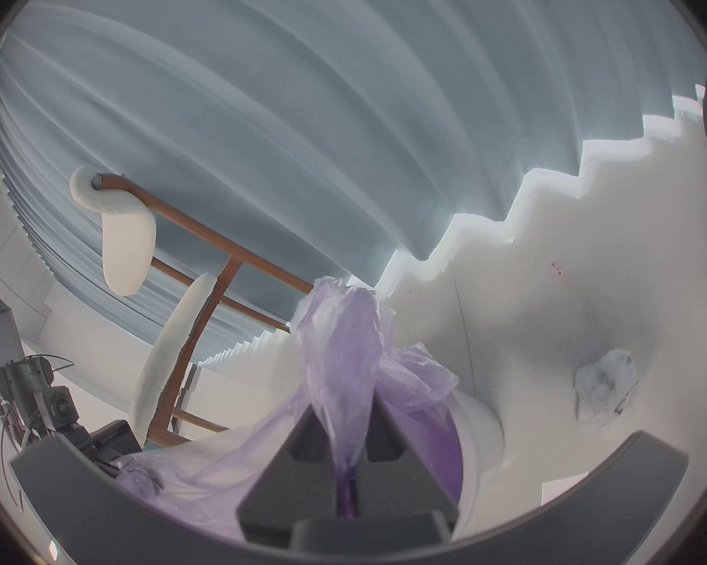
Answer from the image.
Measured in 3D, the distance from the spot at pixel (186, 251) to the spot at pixel (339, 133) is 57.2 centimetres.
The z-distance from the camera to the spot at pixel (328, 109) is 34.1 centimetres.
The range from the camera to the spot at pixel (186, 251) is 55.6 centimetres.
The spot at pixel (339, 133) has a depth from the camera of 37.2 centimetres.
As the crow flies, the spot at pixel (328, 109) to the spot at pixel (445, 143) is 23.8 centimetres.
